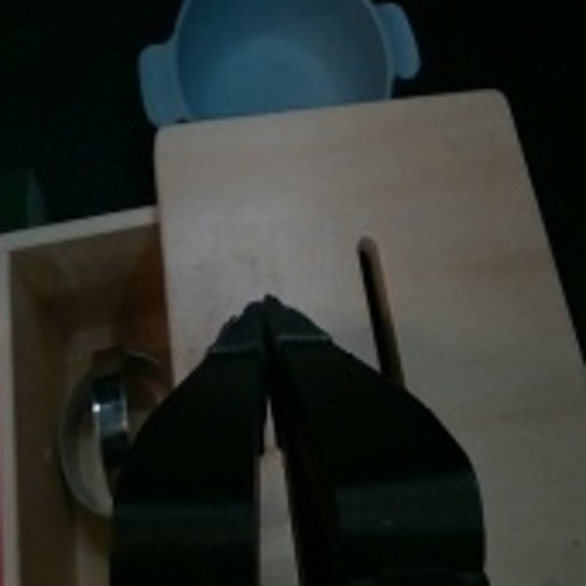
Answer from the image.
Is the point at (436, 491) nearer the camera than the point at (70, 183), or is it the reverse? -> The point at (436, 491)
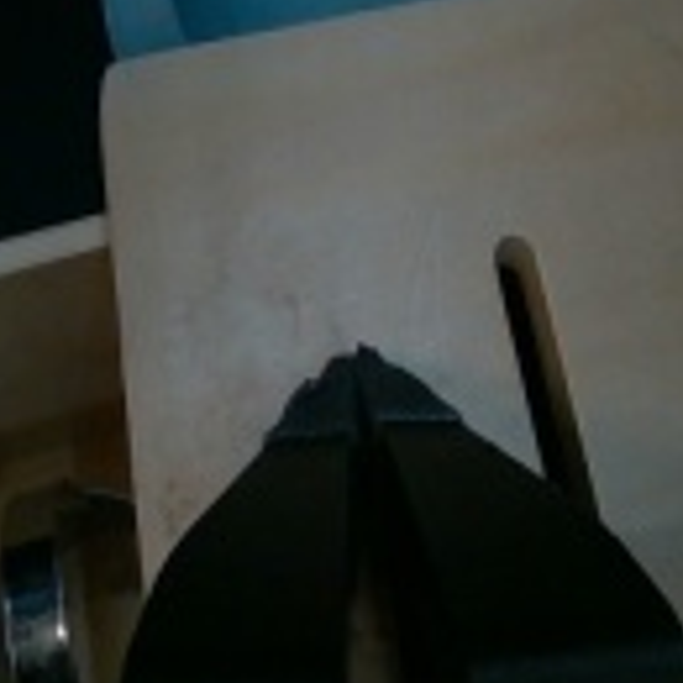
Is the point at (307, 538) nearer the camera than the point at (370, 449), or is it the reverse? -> The point at (307, 538)
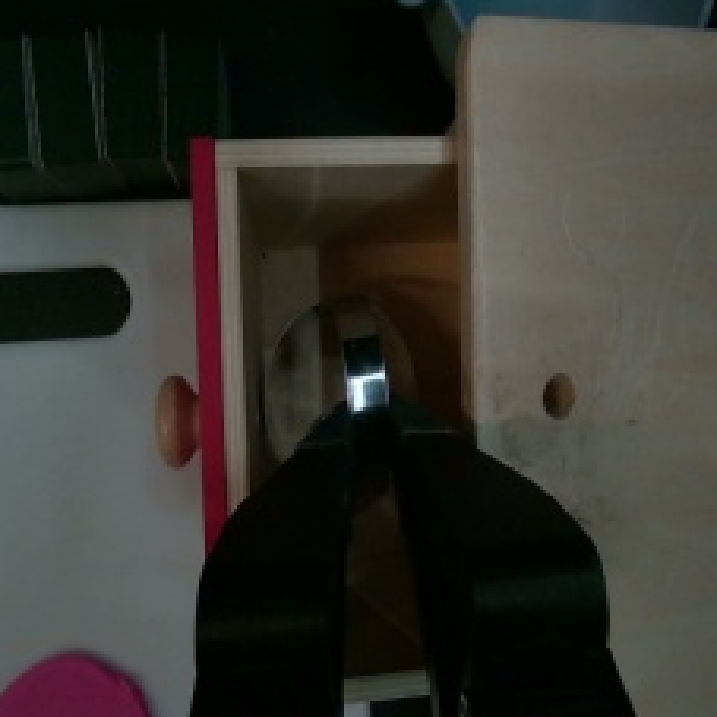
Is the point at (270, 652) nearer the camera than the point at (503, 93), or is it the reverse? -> The point at (270, 652)
